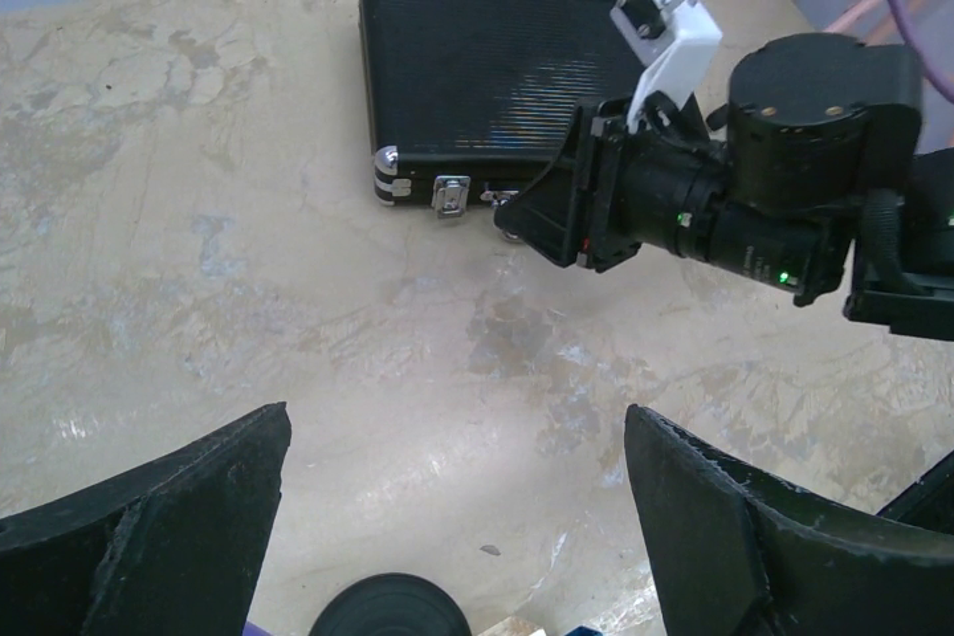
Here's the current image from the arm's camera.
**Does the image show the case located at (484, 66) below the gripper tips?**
no

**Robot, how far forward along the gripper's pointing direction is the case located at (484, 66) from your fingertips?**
around 39.7 centimeters

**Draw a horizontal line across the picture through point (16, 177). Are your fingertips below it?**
yes

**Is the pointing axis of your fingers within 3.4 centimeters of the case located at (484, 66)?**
no

